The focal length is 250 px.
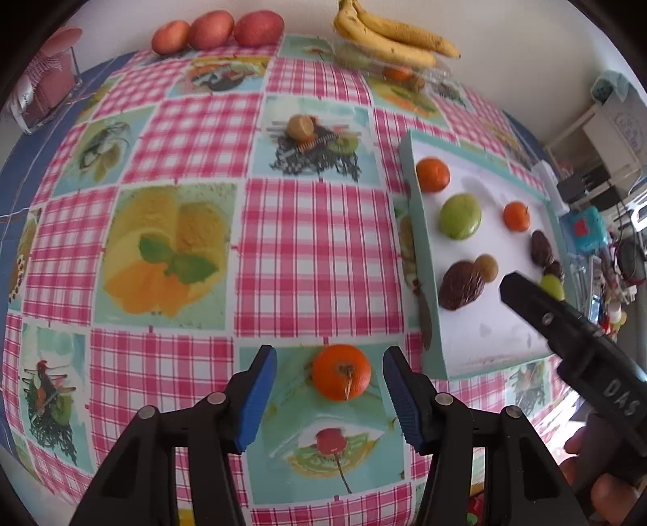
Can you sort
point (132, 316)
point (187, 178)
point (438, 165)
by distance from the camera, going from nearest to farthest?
point (132, 316) → point (187, 178) → point (438, 165)

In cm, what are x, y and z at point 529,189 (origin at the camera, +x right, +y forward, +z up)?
(29.6, 25.5, 14.0)

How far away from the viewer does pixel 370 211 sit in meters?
0.199

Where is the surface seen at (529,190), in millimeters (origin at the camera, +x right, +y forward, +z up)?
(297, 256, 139)

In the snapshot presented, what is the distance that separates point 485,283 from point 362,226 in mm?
127

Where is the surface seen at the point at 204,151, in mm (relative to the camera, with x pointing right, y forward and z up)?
(-109, 177, 117)

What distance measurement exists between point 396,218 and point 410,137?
84 mm

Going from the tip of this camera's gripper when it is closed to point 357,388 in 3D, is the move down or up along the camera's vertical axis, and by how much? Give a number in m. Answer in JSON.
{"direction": "down", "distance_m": 0.025}

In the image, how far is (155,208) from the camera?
0.510 ft

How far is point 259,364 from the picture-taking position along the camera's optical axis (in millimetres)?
98

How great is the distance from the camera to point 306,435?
0.469 ft

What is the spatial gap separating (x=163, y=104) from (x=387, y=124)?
25.8cm

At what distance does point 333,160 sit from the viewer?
204mm

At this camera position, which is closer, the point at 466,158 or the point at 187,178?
the point at 187,178

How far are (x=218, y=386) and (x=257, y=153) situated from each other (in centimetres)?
18.5

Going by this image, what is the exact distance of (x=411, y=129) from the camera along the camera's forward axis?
0.199 m

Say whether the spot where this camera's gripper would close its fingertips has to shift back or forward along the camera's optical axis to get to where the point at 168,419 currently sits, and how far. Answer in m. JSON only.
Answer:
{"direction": "back", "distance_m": 0.067}

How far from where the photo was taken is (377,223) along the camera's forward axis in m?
0.198

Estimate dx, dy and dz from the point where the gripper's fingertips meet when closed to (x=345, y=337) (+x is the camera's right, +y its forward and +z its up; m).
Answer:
(0.012, 0.038, -0.001)

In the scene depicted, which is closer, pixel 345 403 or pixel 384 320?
pixel 345 403

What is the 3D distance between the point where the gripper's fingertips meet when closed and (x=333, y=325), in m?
0.039

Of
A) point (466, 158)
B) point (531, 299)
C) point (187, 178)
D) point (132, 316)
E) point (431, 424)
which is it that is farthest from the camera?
point (466, 158)

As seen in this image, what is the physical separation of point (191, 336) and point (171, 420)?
0.290 feet

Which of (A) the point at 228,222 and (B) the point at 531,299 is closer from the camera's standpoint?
(B) the point at 531,299

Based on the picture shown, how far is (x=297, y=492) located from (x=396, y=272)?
0.183 meters

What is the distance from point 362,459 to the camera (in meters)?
0.145

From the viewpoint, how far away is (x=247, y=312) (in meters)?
0.157
